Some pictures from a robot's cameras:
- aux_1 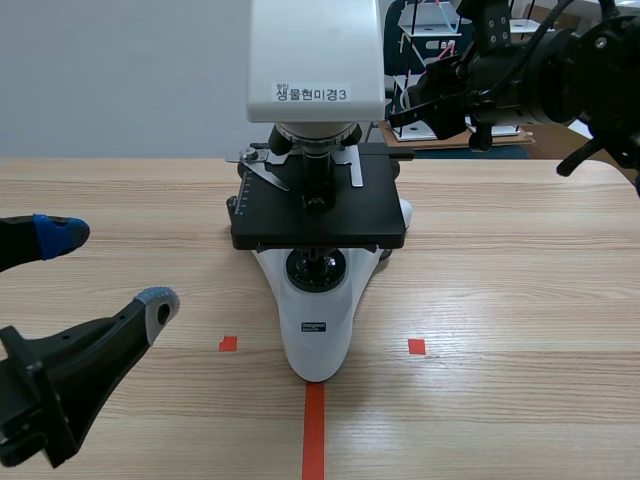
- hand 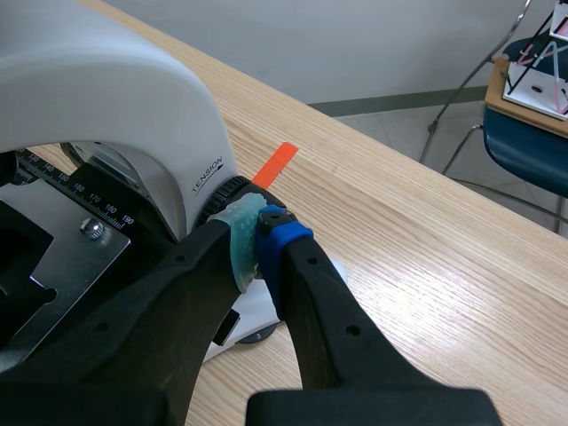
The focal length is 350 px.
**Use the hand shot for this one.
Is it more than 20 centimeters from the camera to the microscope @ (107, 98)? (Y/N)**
N

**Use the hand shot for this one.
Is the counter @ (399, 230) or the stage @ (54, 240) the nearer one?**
The stage

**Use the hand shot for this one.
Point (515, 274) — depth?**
~35.4 centimeters

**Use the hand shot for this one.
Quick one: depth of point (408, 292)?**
~34.0 centimeters

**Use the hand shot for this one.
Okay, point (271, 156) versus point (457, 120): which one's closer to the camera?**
Point (271, 156)

